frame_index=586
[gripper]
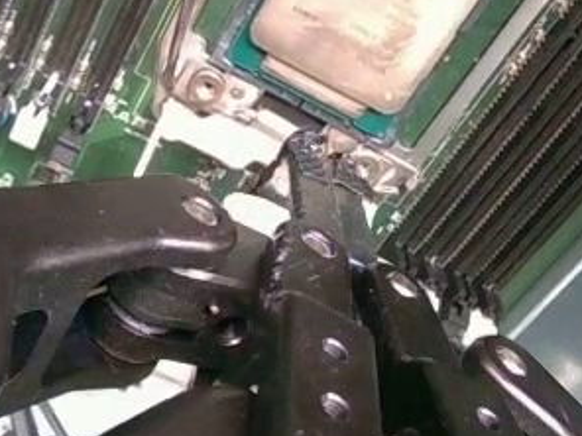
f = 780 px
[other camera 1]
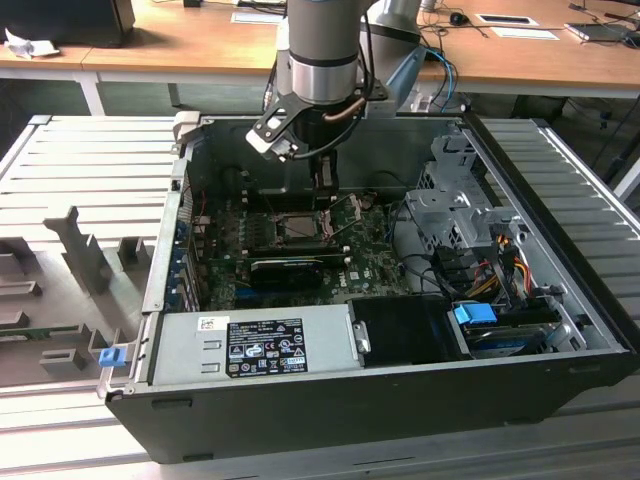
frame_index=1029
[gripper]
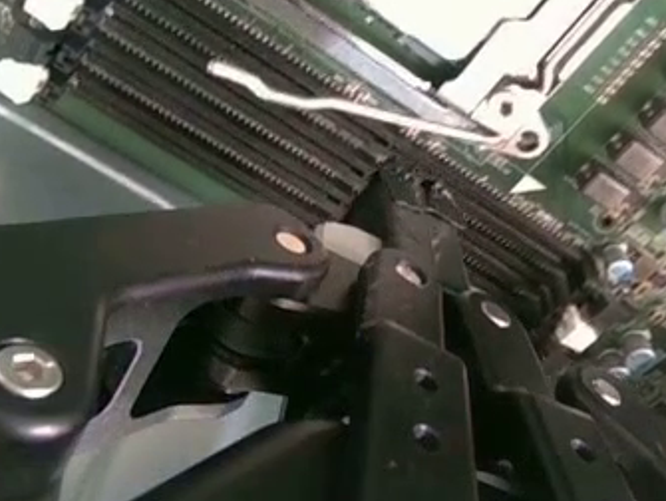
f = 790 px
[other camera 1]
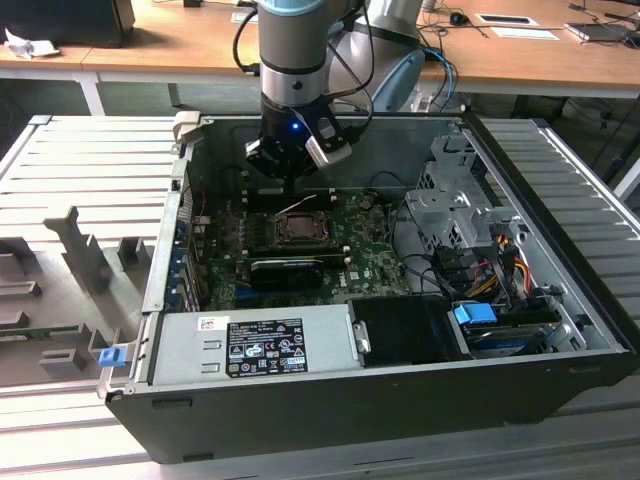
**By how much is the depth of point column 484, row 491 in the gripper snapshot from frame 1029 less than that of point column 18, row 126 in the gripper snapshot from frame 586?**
9.6 centimeters

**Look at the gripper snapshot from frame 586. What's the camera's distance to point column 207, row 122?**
Around 19.5 centimeters

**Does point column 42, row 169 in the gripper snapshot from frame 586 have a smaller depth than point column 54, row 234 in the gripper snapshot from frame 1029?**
No

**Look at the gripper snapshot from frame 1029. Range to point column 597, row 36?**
Around 17.1 centimeters

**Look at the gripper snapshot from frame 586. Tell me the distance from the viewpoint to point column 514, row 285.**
Around 23.2 centimeters

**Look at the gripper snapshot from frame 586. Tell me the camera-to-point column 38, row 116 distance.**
Around 18.5 centimeters

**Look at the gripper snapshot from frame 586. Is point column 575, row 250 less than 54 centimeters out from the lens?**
Yes

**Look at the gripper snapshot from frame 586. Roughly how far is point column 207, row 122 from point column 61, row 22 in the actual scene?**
Around 4.2 centimeters

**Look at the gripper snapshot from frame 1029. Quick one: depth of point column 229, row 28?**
Around 17.9 centimeters

